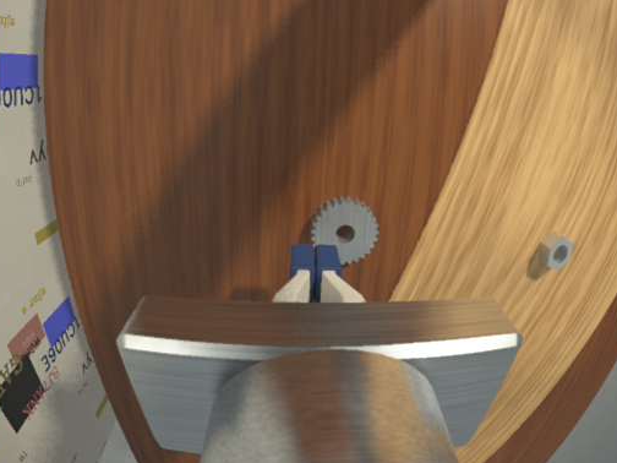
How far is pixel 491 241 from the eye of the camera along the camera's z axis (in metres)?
0.238

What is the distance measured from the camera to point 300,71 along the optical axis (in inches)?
7.55

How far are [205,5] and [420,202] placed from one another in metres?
0.183

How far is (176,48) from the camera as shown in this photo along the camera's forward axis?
181 millimetres

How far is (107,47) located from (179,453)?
390 mm

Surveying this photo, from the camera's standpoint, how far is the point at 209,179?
0.213 metres

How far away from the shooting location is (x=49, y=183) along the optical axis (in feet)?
1.169

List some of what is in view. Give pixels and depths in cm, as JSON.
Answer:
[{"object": "gear", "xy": [345, 216], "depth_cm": 21.5}, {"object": "nut", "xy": [560, 255], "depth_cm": 24.0}]

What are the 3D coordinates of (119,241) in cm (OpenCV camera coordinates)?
(-13.2, 0.8, 22.6)

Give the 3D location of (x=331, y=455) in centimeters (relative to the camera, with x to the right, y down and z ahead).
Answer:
(0.5, 4.1, 5.6)

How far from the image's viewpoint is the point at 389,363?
82 mm

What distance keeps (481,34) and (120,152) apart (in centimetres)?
24.5

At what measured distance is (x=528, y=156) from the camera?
215mm

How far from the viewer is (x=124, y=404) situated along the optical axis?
0.954ft

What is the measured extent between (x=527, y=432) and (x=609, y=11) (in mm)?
469
